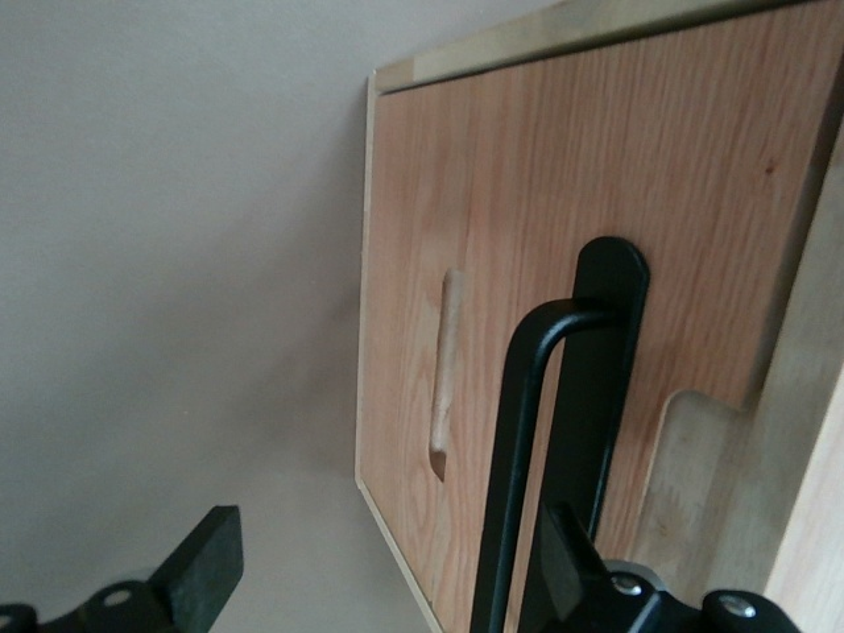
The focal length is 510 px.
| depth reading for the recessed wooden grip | 0.284 m |
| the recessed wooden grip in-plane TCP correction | Right by 0.023 m, up by 0.002 m |
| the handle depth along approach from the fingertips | 0.009 m |
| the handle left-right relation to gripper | Right |
